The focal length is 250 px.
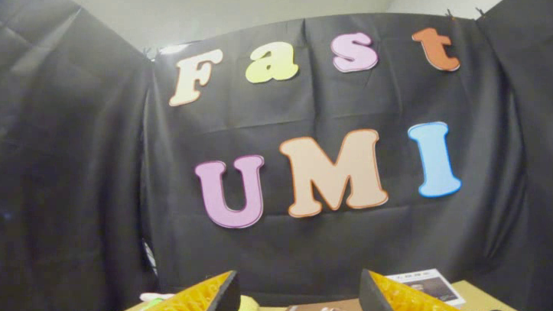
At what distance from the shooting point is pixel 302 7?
229.6cm

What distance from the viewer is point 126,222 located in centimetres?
90.2

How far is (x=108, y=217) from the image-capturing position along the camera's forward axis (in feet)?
2.663

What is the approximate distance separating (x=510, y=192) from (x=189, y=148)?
1.385m

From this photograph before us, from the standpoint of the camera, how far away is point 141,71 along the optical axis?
1.171 meters

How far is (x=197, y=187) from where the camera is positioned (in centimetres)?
106.6

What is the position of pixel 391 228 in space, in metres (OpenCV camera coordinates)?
(0.407, 0.295, 0.786)

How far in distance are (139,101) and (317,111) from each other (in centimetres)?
90.5

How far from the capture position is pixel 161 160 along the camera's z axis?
3.645ft

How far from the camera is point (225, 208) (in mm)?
991

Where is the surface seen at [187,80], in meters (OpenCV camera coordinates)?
(-0.476, -0.455, 1.213)

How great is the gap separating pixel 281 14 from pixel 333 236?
102.35 inches

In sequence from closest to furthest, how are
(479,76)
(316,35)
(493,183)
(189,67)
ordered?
(493,183) < (479,76) < (316,35) < (189,67)

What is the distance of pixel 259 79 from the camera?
108.0cm

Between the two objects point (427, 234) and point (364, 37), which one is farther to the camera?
point (364, 37)

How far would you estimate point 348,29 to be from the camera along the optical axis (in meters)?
1.036

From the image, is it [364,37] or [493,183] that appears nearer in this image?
[493,183]

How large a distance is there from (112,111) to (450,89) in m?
1.460

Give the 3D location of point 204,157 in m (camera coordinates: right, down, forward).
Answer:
(-0.318, 0.003, 1.078)

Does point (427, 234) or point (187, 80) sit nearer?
point (427, 234)

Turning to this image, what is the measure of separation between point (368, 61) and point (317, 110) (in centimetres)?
34.3

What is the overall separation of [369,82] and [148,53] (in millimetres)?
1484

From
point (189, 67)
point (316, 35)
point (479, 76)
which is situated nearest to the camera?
point (479, 76)
